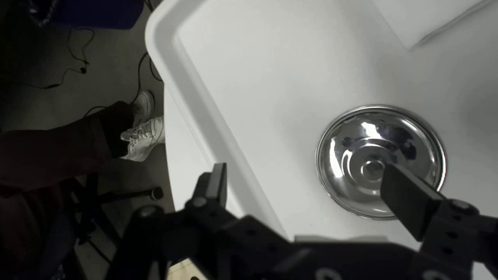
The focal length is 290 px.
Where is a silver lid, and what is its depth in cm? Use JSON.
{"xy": [377, 135], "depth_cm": 22.5}
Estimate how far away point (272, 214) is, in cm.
29.1
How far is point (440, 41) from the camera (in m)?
0.196
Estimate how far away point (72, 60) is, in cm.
150.1
